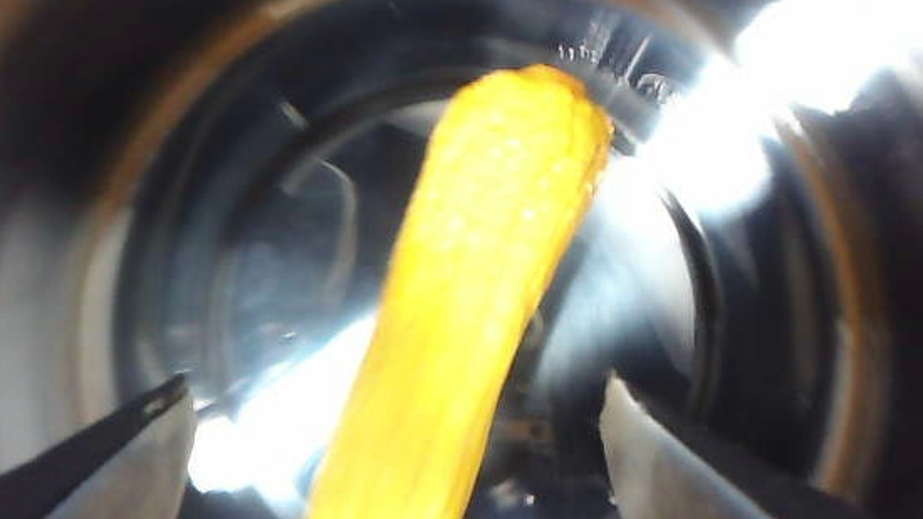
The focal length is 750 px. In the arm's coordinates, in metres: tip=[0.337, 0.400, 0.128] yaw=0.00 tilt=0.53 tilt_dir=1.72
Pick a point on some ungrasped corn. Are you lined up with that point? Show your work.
Ungrasped corn: at (460, 336)
Going straight down, the gripper lands at: (405, 392)
Gap right in the picture ≈ 0.011 m
Gap up in the picture ≈ 0.012 m
Picture right, in the arm's axes = (cos(yaw), sin(yaw)) = (cos(0.00), sin(0.00)) = (1.000, 0.000)
Picture up, in the arm's axes = (-sin(yaw), cos(yaw)) = (0.000, 1.000)
Move = gap right × picture right + gap up × picture up = 0.011 × (1.000, 0.000) + 0.012 × (0.000, 1.000) = (0.011, 0.012) m
New position = tip + move = (0.337, 0.400) + (0.011, 0.012) = (0.348, 0.412) m
Distance to move = √(0.011² + 0.012²) = 0.016 m
Lined up (within 0.02 m)? 0.016 < 0.02, so yes
